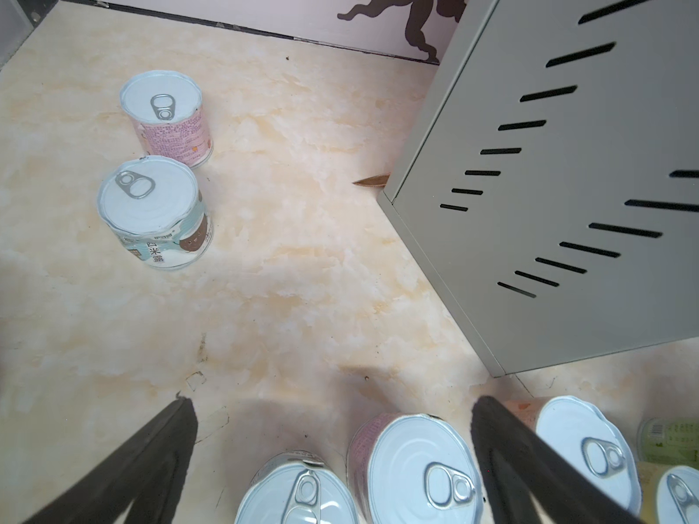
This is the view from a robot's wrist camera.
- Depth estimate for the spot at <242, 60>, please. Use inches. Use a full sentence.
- From the lens, the spot at <242, 60> is about 16.0 inches away.
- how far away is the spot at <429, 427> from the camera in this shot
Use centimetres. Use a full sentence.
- The range from the camera to the spot at <429, 427> is 20.2 centimetres.
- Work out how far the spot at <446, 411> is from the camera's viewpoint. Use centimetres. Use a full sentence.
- The estimated depth of the spot at <446, 411> from the camera is 26.9 centimetres.
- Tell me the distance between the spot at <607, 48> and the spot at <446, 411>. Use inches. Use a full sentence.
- Taking depth into account, the spot at <607, 48> and the spot at <446, 411> are 10.0 inches apart.
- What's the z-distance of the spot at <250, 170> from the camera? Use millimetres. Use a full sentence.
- Relative to the camera, the spot at <250, 170> sits at a depth of 330 millimetres.
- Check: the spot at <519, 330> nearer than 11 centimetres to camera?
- no
